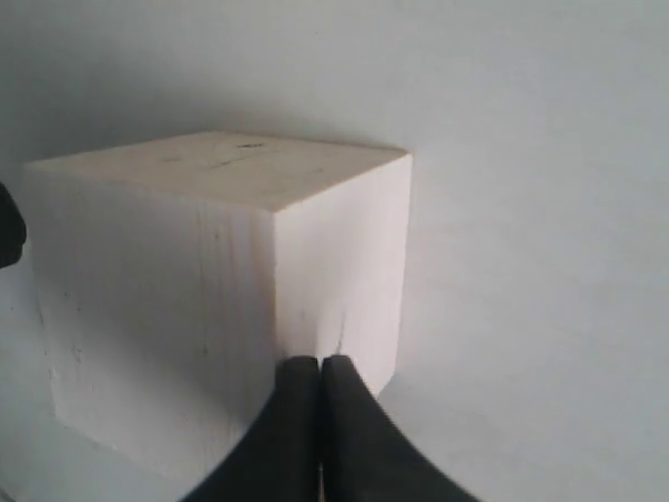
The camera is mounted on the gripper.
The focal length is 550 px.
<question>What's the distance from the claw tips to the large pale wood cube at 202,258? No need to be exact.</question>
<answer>About 4 centimetres</answer>
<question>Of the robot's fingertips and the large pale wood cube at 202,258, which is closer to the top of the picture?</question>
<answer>The large pale wood cube at 202,258</answer>
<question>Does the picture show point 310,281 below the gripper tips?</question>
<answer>No</answer>
